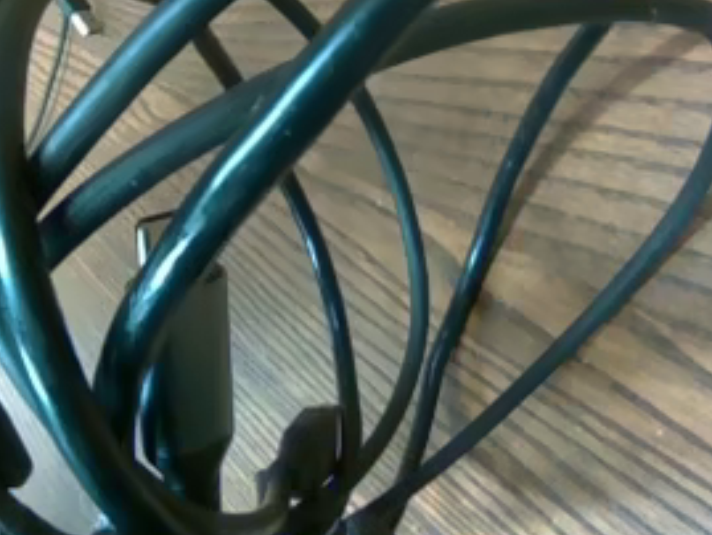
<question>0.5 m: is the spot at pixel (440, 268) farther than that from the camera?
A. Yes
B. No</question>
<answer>B</answer>
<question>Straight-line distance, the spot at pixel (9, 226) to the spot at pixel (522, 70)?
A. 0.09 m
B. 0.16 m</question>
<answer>B</answer>
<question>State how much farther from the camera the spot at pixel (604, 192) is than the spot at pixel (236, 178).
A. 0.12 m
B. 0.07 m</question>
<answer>A</answer>
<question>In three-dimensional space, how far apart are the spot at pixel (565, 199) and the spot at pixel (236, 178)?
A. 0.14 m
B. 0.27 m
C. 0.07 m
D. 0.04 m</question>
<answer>A</answer>
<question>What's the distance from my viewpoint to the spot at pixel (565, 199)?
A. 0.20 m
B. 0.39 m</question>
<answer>A</answer>
